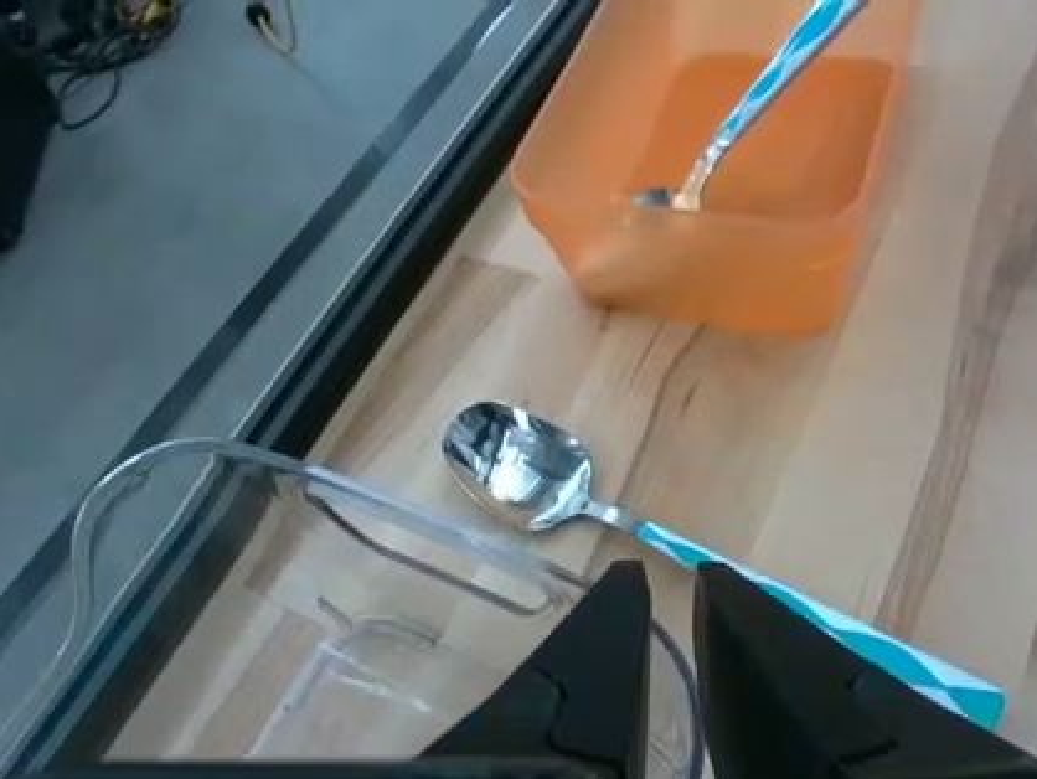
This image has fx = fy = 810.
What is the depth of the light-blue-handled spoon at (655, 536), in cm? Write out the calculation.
Actual size ≈ 19.7 cm
Edges: (446, 432), (1001, 709)
Size in pixels = √((1001 - 446)² + (709 - 432)²) = 620 px
Depth = focal length · actual size / size in pixels = 810 · 19.7 / 620 = 25.7 cm
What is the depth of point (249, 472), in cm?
32.0
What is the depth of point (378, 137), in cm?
184.3
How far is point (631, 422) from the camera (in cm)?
30.7
